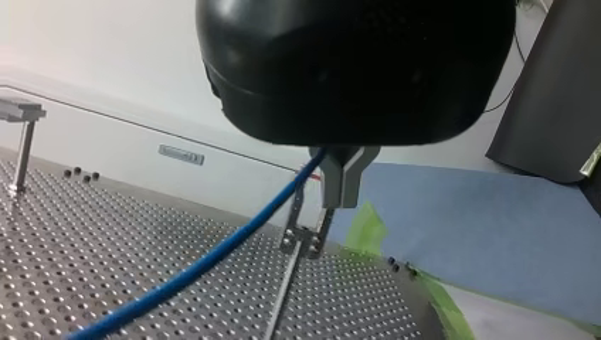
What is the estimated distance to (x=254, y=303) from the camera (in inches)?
17.24

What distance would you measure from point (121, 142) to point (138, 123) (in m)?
0.066

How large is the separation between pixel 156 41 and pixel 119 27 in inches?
4.62

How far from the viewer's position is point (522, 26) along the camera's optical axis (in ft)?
4.181

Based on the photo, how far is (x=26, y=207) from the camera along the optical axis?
1.628 ft

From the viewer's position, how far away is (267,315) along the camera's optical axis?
1.386ft

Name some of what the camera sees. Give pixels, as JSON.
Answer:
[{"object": "blue cable", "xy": [213, 258]}]

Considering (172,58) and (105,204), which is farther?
(172,58)

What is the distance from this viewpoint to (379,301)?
1.772 ft

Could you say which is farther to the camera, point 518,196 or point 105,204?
point 518,196

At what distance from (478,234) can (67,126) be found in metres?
1.059

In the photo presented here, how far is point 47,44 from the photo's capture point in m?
1.340

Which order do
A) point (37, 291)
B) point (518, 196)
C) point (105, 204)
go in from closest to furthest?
point (37, 291)
point (105, 204)
point (518, 196)

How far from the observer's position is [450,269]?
0.888 meters

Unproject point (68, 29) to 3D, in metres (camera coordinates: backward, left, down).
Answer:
(-1.340, 0.734, -0.479)

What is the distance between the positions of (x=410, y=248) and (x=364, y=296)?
0.424 metres

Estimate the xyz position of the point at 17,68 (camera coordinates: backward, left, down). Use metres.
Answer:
(-1.321, 0.882, -0.352)

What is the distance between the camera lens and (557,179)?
1.158m
